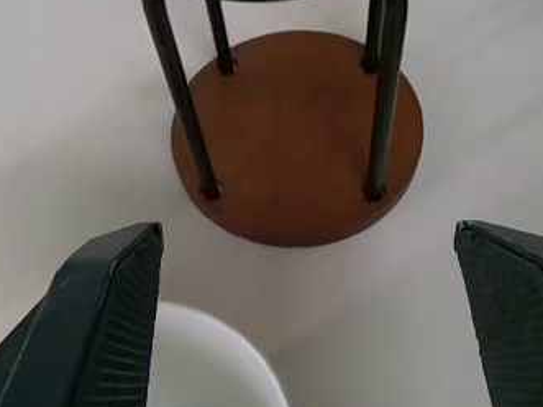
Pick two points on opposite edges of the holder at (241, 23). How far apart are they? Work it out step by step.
Actual size ≈ 6.6 cm
Edges: (152, 31), (405, 9)
Size in the image = √((405 - 152)² + (31 - 9)²) = 254 px
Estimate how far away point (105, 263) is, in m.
0.078
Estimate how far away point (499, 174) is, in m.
0.259
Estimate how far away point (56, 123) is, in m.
0.294
